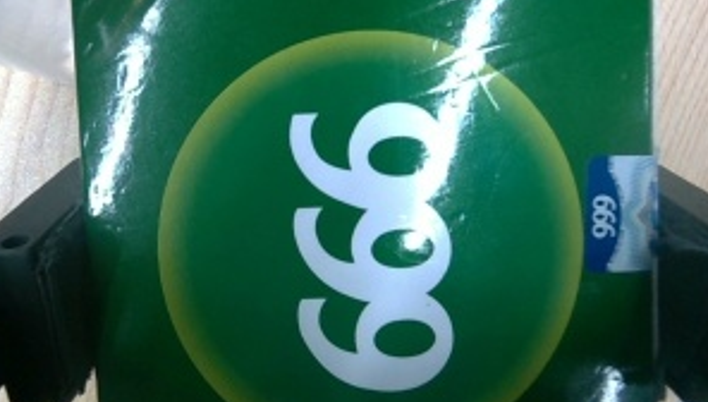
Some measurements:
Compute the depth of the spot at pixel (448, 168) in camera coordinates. It's about 0.073m away.
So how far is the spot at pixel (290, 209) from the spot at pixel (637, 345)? I'd say 0.054m.
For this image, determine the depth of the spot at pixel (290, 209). Its depth is about 0.074m.
